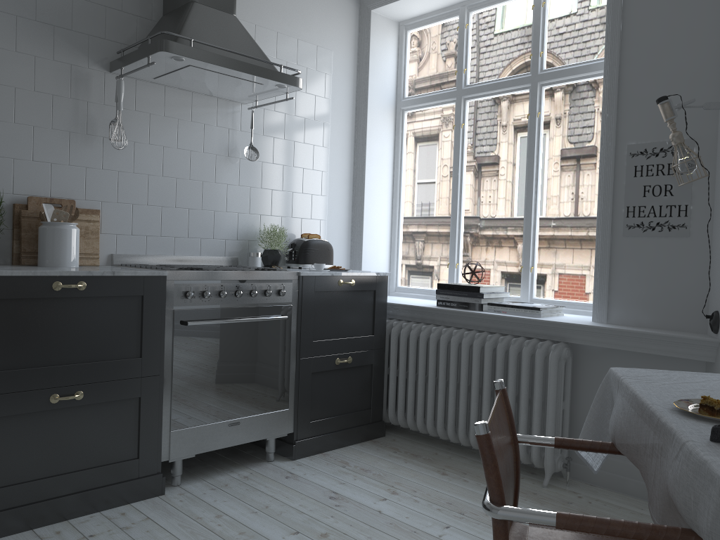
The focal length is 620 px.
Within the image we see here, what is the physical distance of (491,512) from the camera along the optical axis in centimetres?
116

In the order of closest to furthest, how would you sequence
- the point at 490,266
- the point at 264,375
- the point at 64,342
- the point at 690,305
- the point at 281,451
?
1. the point at 64,342
2. the point at 690,305
3. the point at 264,375
4. the point at 281,451
5. the point at 490,266

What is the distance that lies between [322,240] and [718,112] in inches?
90.0

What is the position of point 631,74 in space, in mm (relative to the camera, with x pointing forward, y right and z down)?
(3104, 1349, -971)

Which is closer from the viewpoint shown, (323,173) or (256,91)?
(256,91)

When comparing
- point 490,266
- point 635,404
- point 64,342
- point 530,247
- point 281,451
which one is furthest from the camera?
point 490,266

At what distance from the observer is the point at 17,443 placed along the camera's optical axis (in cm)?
245

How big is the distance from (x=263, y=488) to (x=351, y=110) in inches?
105

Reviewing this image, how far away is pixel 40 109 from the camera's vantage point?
3013 mm

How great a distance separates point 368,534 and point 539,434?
1127mm

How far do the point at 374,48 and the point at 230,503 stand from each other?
10.4ft

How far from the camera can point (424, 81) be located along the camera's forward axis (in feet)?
14.8

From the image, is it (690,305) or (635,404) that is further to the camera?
(690,305)

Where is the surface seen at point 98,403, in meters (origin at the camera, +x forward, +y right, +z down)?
(2.66, -1.12, 0.57)

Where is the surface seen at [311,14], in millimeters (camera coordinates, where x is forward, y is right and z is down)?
(4161, -321, -1705)

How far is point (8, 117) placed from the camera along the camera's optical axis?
2.92 meters

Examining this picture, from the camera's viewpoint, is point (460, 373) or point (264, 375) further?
point (460, 373)

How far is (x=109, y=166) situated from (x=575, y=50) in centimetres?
273

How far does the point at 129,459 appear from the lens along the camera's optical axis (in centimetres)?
277

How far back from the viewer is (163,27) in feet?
10.7

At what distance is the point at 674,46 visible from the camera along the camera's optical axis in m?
2.96

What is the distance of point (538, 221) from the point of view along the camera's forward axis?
385cm

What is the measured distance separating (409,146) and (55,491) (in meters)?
3.18
